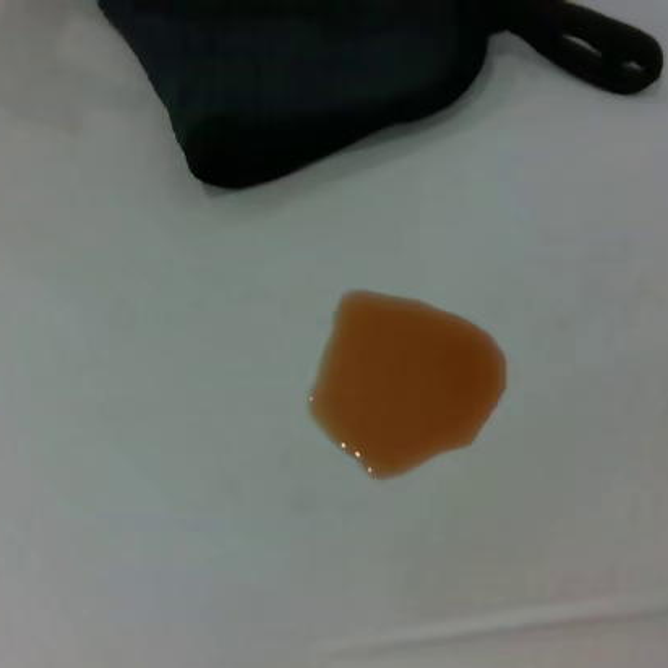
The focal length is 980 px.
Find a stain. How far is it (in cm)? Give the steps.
Pixel: (411, 381)
Edge pixels: (322, 359), (483, 423)
Span in the image = sqrt((483 - 322)**2 + (423 - 359)**2) = 173 px
Real span ~ 4.3 cm
Distance from the camera = focal length * real span / span in the image = 980 * 4.3 / 173 = 24.4 cm
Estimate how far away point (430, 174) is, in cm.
26.8
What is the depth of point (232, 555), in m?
0.225
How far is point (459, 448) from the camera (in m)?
0.237
